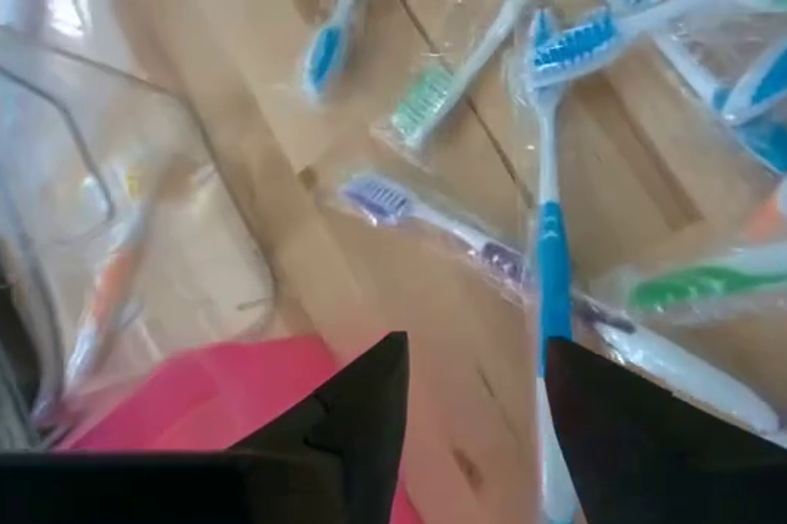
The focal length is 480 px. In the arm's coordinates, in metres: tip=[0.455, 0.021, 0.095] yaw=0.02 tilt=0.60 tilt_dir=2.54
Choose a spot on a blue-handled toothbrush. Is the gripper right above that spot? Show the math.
Blue-handled toothbrush: pixel (550, 253)
Spot straight below the gripper: (552, 323)
Offset right in the picture ≈ -0.002 m
Offset up in the picture ≈ 0.024 m
Picture right, in the arm's axes = (cos(yaw), sin(yaw)) = (cos(0.02), sin(0.02)) = (1.000, 0.020)
Picture up, in the arm's axes = (-sin(yaw), cos(yaw)) = (-0.020, 1.000)
Move = offset right · picture right + offset up · picture up = -0.002 · (1.000, 0.020) + 0.024 · (-0.020, 1.000) = (-0.002, 0.024) m
New position = tip + move = (0.455, 0.021) + (-0.002, 0.024) = (0.453, 0.045) m
Distance to move = √((-0.002)² + 0.024²) = 0.024 m
Lined up (within 0.02 m)? 0.024 ≥ 0.02, so no
